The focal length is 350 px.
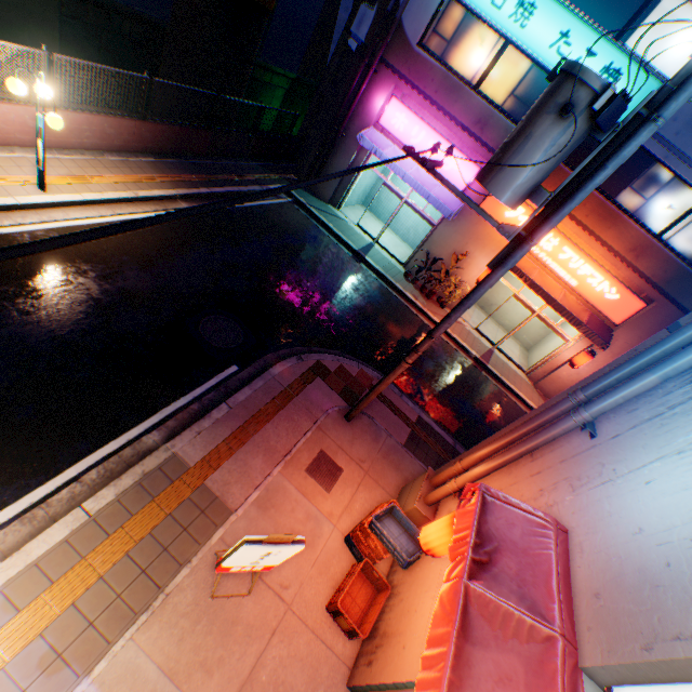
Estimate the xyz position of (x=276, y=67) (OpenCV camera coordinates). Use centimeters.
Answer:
(-604, -2413, 2998)

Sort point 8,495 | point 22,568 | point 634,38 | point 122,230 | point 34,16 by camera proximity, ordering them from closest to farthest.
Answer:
point 122,230, point 22,568, point 8,495, point 634,38, point 34,16

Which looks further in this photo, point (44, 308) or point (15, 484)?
point (44, 308)

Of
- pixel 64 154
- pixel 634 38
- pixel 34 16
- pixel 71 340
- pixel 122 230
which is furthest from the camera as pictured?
pixel 34 16

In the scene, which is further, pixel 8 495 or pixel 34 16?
pixel 34 16

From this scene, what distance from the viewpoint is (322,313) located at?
1115cm

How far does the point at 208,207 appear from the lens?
66.1 inches

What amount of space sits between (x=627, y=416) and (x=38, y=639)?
755 cm

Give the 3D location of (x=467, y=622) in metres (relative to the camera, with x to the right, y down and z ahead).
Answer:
(1.05, 2.39, 2.99)

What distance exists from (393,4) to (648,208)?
11438 millimetres

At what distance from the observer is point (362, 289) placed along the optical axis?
13.6 meters

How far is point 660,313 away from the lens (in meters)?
12.6

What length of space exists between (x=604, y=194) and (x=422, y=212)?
21.6 feet

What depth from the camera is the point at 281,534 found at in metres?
4.12

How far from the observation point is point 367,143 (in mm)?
14180

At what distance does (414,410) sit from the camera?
10.1 m

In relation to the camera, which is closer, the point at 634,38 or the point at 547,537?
the point at 547,537

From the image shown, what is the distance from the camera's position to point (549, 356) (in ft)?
50.0

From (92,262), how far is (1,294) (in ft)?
6.05

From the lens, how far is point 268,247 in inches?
471

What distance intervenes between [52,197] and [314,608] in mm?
10249

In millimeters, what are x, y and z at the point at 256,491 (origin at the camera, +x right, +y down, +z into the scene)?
(-1603, 2614, 6219)

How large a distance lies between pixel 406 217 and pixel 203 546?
17395 millimetres
